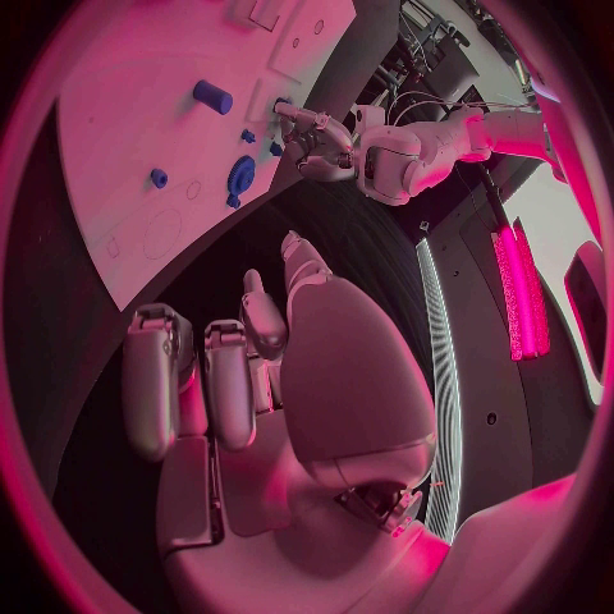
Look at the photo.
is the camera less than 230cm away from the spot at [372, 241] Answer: yes
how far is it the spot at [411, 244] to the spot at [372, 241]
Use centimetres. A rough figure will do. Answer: 128
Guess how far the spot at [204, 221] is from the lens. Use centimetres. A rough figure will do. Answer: 25
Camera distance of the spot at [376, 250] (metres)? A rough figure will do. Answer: 1.51
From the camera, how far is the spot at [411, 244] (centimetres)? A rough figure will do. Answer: 229
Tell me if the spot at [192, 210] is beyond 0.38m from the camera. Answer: no
